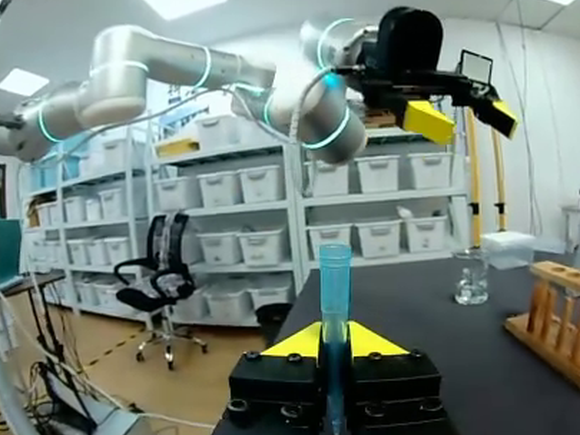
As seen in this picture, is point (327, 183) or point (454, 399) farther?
point (327, 183)

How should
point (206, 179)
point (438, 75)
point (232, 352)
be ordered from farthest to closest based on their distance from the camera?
point (206, 179) → point (232, 352) → point (438, 75)

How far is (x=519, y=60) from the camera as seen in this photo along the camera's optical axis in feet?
6.476

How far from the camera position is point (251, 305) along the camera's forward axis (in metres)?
2.163

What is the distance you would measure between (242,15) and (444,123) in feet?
8.932

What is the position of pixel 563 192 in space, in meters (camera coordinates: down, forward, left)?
(-0.236, 1.940, -2.506)

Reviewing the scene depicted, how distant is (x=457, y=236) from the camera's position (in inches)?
82.22

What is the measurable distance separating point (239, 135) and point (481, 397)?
2.115 metres

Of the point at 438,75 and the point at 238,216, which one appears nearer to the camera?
the point at 438,75

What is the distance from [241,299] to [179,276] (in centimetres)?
48.3

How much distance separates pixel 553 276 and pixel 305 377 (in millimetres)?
326

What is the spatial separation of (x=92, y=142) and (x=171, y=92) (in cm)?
120.5

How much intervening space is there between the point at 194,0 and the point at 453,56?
2.271m

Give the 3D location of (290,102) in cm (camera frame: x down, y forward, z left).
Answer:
(-16.2, 40.6, 0.3)

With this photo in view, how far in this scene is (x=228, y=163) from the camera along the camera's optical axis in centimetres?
246.3

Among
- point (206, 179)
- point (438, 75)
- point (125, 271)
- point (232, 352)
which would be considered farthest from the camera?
point (125, 271)

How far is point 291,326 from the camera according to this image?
445 millimetres

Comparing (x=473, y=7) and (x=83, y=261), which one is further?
(x=83, y=261)

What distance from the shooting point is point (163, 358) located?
1.780m

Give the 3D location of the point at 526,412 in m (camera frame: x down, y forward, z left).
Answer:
(0.164, 0.149, -0.183)

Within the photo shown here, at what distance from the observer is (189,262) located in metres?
2.199

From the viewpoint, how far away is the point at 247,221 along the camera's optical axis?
2445mm

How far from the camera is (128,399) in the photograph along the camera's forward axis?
4.136 feet
